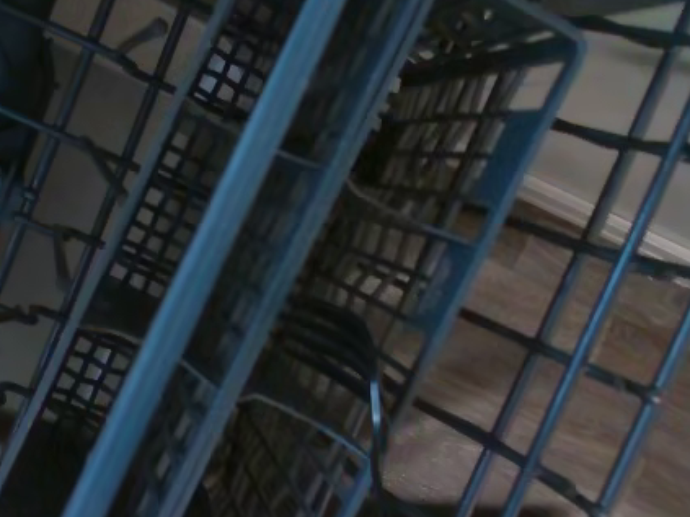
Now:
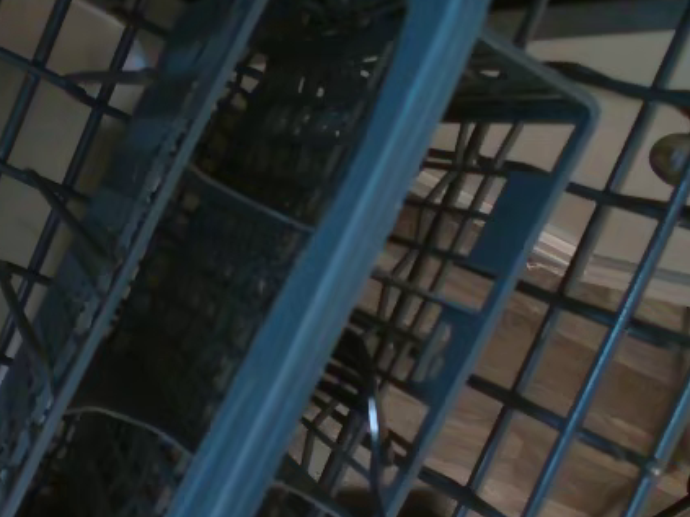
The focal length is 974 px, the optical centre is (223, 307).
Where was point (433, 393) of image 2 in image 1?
[430, 322]
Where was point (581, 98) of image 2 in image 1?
[569, 33]
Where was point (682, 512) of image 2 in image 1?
out of view
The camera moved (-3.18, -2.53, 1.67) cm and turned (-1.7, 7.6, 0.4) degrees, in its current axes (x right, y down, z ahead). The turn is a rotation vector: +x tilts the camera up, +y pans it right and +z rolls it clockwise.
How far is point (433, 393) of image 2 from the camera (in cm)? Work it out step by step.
In image 1: (430, 322)
Lens distortion: small
Corrected for the turn = (430, 322) rotated by (1.7, -7.6, -0.4) degrees = (298, 292)
Disparity in x = 298 - 433 = -135 px
Pixels from centre = 298 - 223 = 75 px
Depth = (focal length * move right - pixels from centre * move ahead) / disparity = (974 * (-3.18) - 75 * 1.67) / (-135) = (-3097.32 - 125.25) / (-135) = -3222.57 / (-135) = 23.9 cm
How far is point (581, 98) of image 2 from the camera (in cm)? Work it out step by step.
In image 1: (569, 33)
Lens distortion: small
Corrected for the turn = (569, 33) rotated by (1.7, -7.6, -0.4) degrees = (430, 10)
Disparity in x = 430 - 581 = -151 px
Pixels from centre = 430 - 223 = 207 px
Depth = (focal length * move right - pixels from centre * move ahead) / disparity = (974 * (-3.18) - 207 * 1.67) / (-151) = (-3097.32 - 345.69) / (-151) = -3443.01 / (-151) = 22.8 cm
